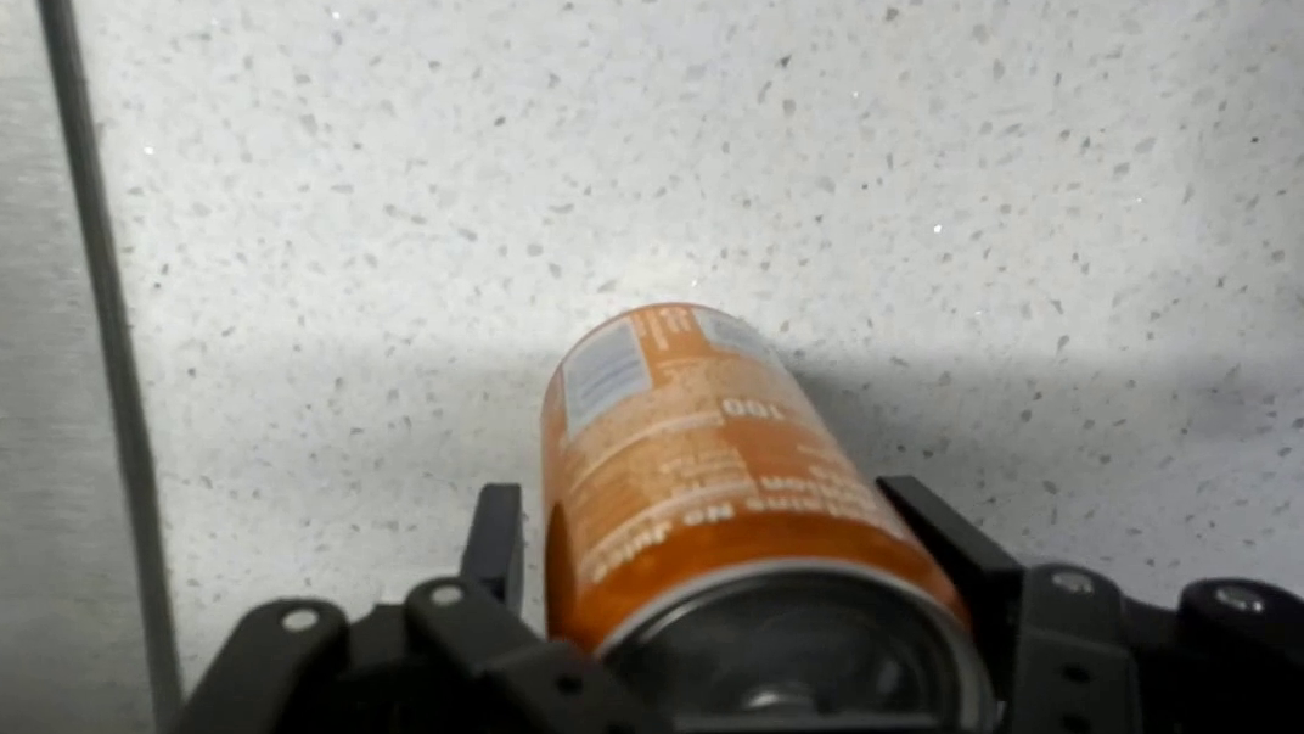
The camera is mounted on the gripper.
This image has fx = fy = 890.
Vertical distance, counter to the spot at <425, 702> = 96 millimetres
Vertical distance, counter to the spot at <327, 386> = 0 millimetres
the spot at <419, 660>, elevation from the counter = 95 millimetres
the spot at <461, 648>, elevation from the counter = 101 millimetres
